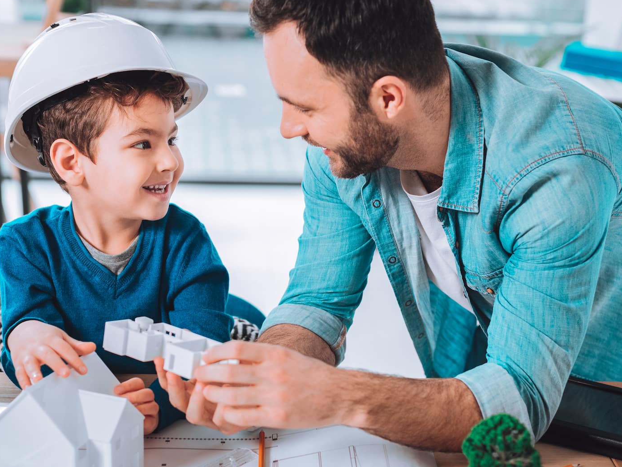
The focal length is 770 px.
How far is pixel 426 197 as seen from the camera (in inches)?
49.2

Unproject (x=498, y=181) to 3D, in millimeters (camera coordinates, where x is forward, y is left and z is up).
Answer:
(1094, -263, 73)

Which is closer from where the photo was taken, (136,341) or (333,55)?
(136,341)

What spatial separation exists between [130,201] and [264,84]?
3.23 metres

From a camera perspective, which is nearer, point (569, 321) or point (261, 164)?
point (569, 321)

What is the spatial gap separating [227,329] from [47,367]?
28cm

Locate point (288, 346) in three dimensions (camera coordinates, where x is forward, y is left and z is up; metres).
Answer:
(1.18, 0.03, -0.17)

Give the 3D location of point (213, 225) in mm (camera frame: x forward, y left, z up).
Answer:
(3577, 455, 39)

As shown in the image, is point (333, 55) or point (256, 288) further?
point (256, 288)

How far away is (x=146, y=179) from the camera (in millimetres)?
1158

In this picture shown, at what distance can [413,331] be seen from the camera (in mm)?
1401

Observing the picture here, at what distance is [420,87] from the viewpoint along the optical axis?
1.11 meters

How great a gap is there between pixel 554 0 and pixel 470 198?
3.05m

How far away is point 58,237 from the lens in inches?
47.5

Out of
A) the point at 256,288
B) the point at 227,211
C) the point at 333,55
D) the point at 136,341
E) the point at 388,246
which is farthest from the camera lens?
the point at 227,211

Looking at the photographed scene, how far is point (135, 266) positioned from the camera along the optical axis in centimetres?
120

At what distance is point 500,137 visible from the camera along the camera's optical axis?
1.11 metres

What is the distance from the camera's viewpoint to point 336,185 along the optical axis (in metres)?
1.31

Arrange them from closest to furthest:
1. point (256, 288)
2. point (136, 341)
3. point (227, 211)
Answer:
point (136, 341) < point (256, 288) < point (227, 211)

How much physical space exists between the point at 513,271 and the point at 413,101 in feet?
0.92

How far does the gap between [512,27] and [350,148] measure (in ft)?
10.2

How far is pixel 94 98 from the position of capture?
113 centimetres

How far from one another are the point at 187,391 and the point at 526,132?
1.91 feet
